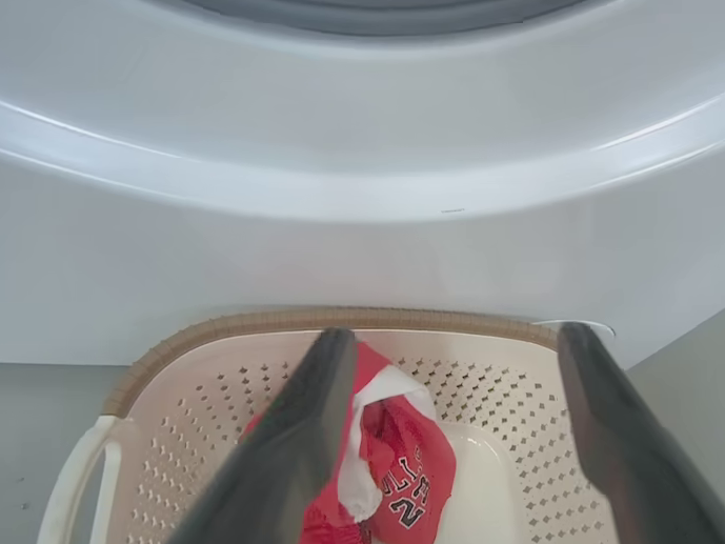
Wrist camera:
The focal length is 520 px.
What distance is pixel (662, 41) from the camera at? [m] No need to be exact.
About 0.19 meters.
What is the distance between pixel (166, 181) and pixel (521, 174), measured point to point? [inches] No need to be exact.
7 inches or so.
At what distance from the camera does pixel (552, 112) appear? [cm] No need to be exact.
Approximately 22 centimeters.
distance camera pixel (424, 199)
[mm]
I'd estimate 259 millimeters.
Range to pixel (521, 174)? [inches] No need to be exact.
Somewhere near 10 inches.
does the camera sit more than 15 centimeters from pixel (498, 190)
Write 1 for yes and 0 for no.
1
